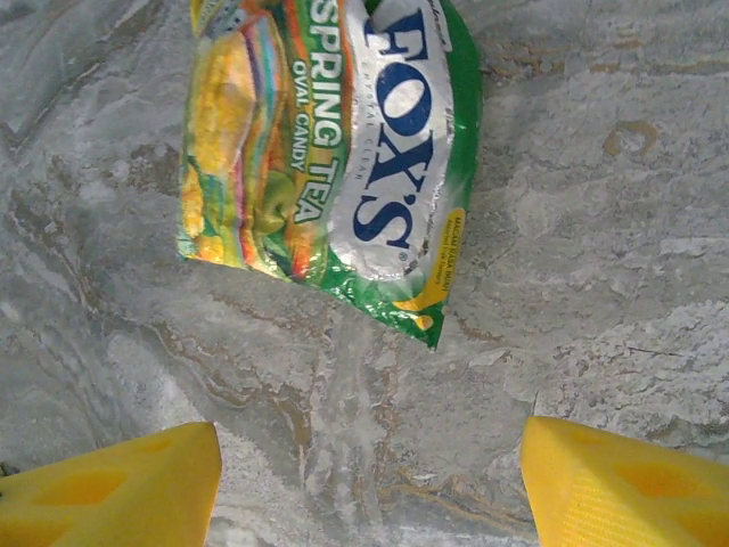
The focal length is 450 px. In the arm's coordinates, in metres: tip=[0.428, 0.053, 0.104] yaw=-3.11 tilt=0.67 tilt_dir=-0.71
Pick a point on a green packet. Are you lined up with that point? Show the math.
Green packet: at (333, 116)
Spot straight below the gripper: (483, 365)
Gap right in the picture ≈ -0.035 m
Gap up in the picture ≈ 0.086 m
Picture right, in the arm's axes = (cos(yaw), sin(yaw)) = (cos(-3.11), sin(-3.11)) = (-1.000, -0.032)
Picture up, in the arm's axes = (-sin(yaw), cos(yaw)) = (0.032, -1.000)
Move = gap right × picture right + gap up × picture up = -0.035 × (-1.000, -0.032) + 0.086 × (0.032, -1.000) = (0.038, -0.085) m
Goal = tip + move = (0.428, 0.053) + (0.038, -0.085) = (0.466, -0.032) m
Distance to move = √(0.038² + (-0.085)²) = 0.093 m
Lined up (within 0.02 m)? 0.093 ≥ 0.02, so no
